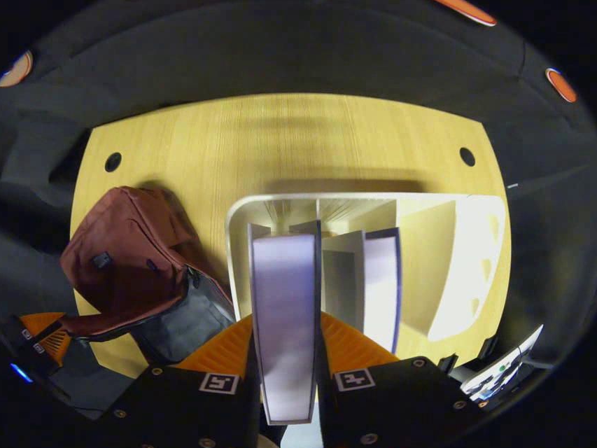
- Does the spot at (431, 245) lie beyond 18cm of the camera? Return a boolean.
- true
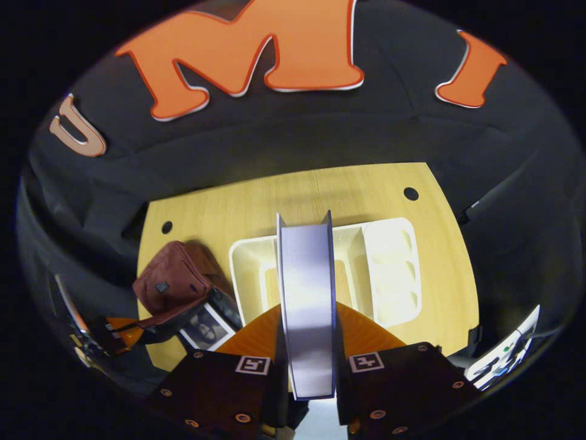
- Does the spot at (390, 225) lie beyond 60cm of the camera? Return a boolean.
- false
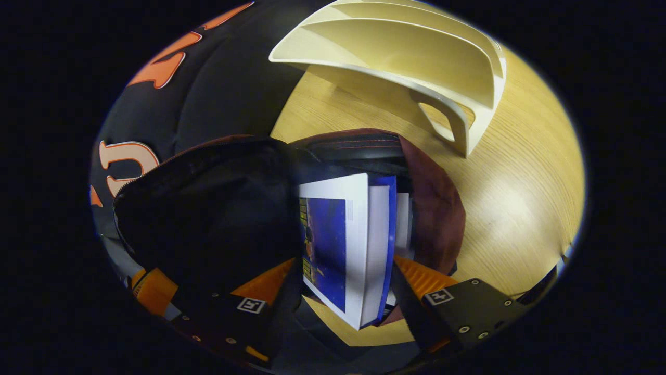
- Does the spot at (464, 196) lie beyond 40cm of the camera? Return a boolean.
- false
